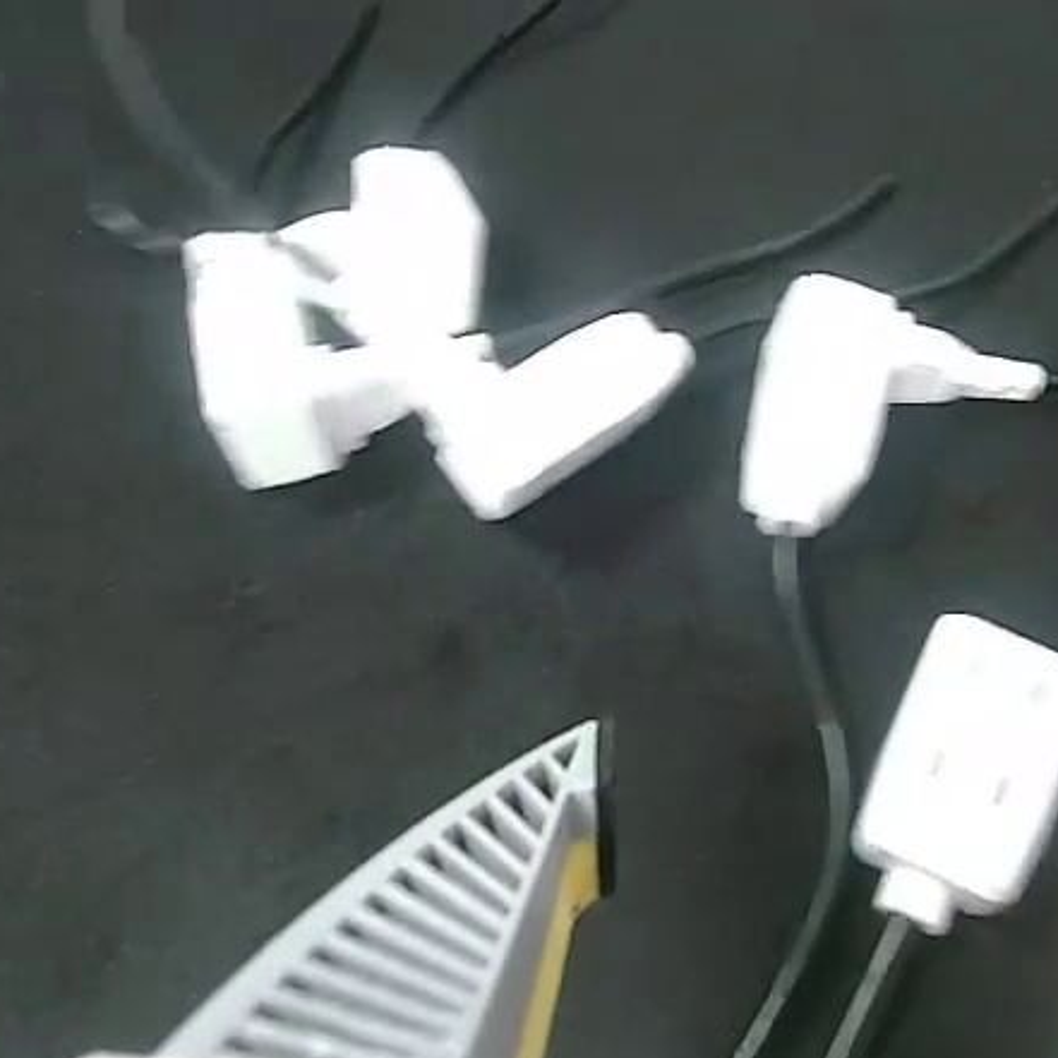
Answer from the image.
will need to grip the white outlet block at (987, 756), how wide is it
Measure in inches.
Around 1.3 inches
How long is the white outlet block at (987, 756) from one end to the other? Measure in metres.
Around 0.056 metres
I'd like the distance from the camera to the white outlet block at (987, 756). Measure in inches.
Around 7.8 inches
